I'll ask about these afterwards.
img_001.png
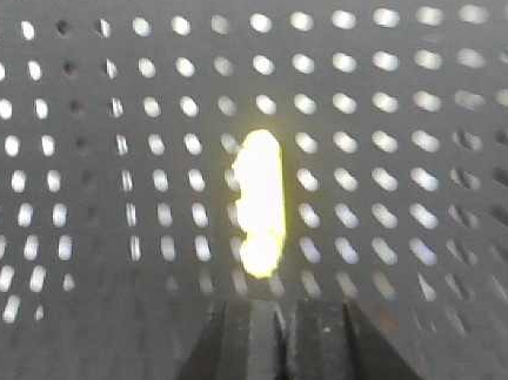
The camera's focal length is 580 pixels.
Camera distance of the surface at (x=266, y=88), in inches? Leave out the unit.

9.0

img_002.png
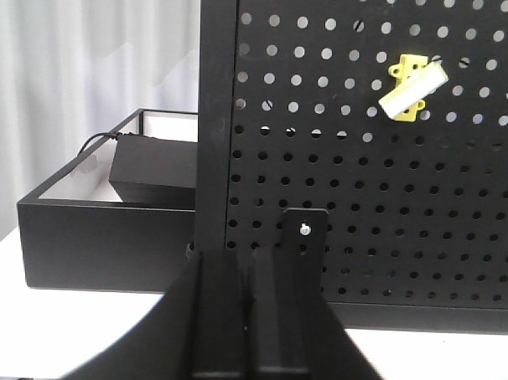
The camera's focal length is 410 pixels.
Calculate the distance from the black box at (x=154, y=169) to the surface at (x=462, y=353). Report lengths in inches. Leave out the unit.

10.1

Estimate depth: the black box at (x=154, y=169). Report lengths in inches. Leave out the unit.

12.2

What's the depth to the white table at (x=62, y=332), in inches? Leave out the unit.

11.3

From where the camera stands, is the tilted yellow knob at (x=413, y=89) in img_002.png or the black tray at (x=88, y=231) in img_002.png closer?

tilted yellow knob

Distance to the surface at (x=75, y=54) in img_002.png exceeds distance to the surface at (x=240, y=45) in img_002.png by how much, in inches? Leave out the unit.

26.0

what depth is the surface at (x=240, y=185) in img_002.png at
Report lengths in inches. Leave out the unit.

10.3

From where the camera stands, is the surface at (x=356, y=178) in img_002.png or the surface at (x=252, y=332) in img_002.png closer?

surface at (x=252, y=332) in img_002.png

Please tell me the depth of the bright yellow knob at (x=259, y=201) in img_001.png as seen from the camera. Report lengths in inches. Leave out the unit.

8.8

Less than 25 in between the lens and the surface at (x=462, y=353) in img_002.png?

yes

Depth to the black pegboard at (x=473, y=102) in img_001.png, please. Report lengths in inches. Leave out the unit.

8.5

